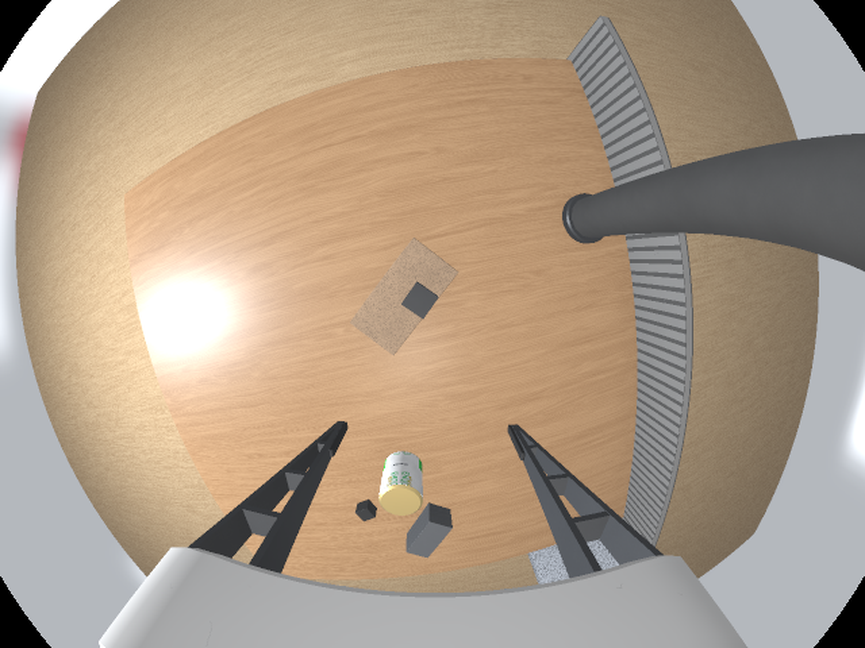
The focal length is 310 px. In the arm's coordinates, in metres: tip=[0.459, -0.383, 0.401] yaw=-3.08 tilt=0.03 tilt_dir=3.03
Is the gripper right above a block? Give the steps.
Block: at (419, 300)
Where the gripper would land: (423, 321)
Offset right in the picture ≈ -0.006 m
Offset up in the picture ≈ 0.041 m
Picture right, in the arm's axes = (cos(yaw), sin(yaw)) = (cos(-3.08), sin(-3.08)) = (-0.998, -0.062)
Picture up, in the arm's axes = (-sin(yaw), cos(yaw)) = (0.062, -0.998)
Move = offset right * picture right + offset up * picture up = -0.006 * (-0.998, -0.062) + 0.041 * (0.062, -0.998) = (0.009, -0.041) m
New position = tip + move = (0.459, -0.383) + (0.009, -0.041) = (0.468, -0.424) m
Distance to move = sqrt(0.009^2 + (-0.041)^2) = 0.042 m
Lined up (within 0.02 m)? 0.042 >= 0.02, so no
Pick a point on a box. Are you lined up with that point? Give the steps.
Box: at (392, 289)
Where the gripper would land: (423, 321)
Offset right in the picture ≈ -0.049 m
Offset up in the picture ≈ 0.054 m
Picture right, in the arm's axes = (cos(yaw), sin(yaw)) = (cos(-3.08), sin(-3.08)) = (-0.998, -0.062)
Picture up, in the arm's axes = (-sin(yaw), cos(yaw)) = (0.062, -0.998)
Move = offset right * picture right + offset up * picture up = -0.049 * (-0.998, -0.062) + 0.054 * (0.062, -0.998) = (0.052, -0.051) m
New position = tip + move = (0.459, -0.383) + (0.052, -0.051) = (0.511, -0.434) m
Distance to move = sqrt(0.052^2 + (-0.051)^2) = 0.073 m
Lined up (within 0.02 m)? 0.073 >= 0.02, so no
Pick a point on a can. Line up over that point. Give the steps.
Can: at (402, 483)
Where the gripper would land: (423, 321)
Offset right in the picture ≈ -0.032 m
Offset up in the picture ≈ -0.248 m
Picture right, in the arm's axes = (cos(yaw), sin(yaw)) = (cos(-3.08), sin(-3.08)) = (-0.998, -0.062)
Picture up, in the arm's axes = (-sin(yaw), cos(yaw)) = (0.062, -0.998)
Move = offset right * picture right + offset up * picture up = -0.032 * (-0.998, -0.062) + (-0.248) * (0.062, -0.998) = (0.017, 0.249) m
New position = tip + move = (0.459, -0.383) + (0.017, 0.249) = (0.476, -0.134) m
Distance to move = sqrt(0.017^2 + 0.249^2) = 0.250 m
Lined up already (within 0.02 m)? 0.250 >= 0.02, so no
